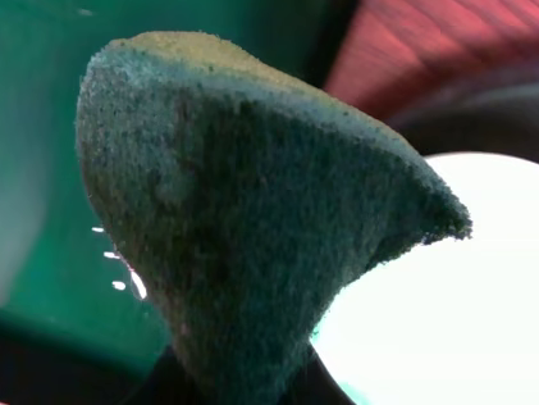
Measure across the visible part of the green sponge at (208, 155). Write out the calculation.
True size ≈ 5.6 cm
Endpoints: (111, 43), (332, 298)
Apparent size = √((332 − 111)² + (298 − 43)²) = 337 px
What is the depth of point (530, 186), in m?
0.217
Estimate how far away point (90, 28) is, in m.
0.215
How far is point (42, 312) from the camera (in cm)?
24.8
